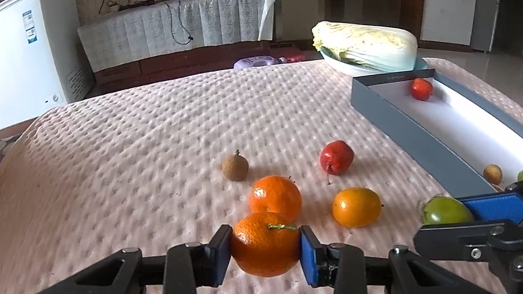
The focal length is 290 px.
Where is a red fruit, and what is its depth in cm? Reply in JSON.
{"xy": [337, 156], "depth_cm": 25.6}
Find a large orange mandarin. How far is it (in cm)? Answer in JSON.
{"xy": [265, 250], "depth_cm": 13.7}
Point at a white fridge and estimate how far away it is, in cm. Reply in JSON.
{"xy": [36, 69], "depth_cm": 120.3}
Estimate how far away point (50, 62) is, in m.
1.216
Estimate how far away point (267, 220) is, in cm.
14.8
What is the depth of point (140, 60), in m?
1.581
